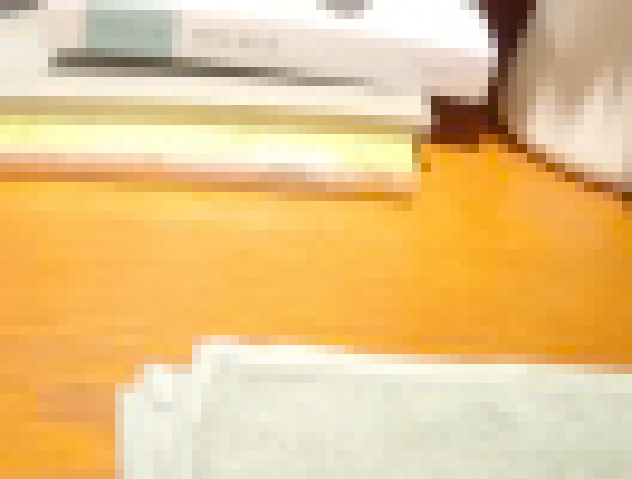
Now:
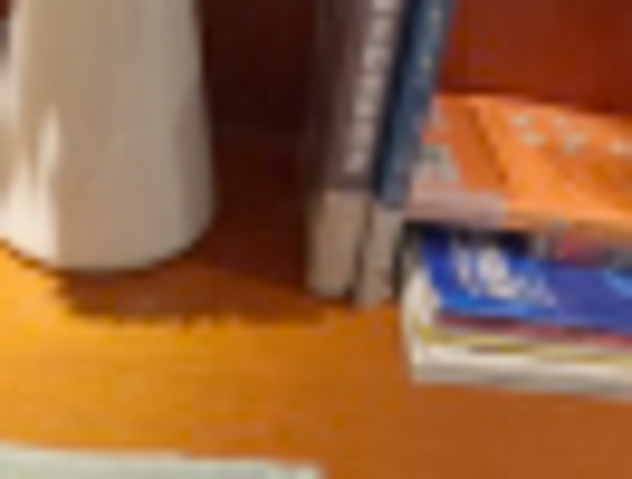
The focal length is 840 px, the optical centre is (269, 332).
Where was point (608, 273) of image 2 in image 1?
out of view
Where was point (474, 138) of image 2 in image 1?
out of view
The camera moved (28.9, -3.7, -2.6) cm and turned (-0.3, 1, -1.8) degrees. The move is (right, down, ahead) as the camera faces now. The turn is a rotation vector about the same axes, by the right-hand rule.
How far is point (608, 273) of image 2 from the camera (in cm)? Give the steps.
In image 1: out of view, so can't triangulate
Estimated depth ≈ 44.1 cm
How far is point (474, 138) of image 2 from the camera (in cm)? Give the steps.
In image 1: out of view, so can't triangulate
Estimated depth ≈ 49.4 cm
